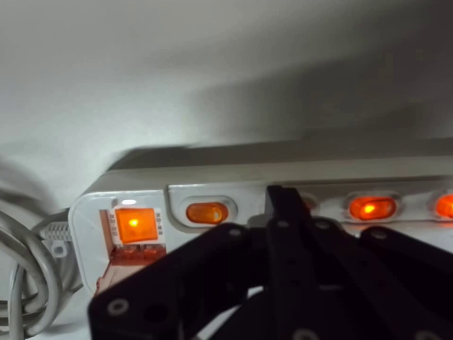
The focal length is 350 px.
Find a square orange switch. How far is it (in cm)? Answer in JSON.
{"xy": [136, 220], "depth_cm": 18.7}
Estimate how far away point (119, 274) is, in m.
0.186
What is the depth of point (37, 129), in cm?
21.1
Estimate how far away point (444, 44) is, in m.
0.181
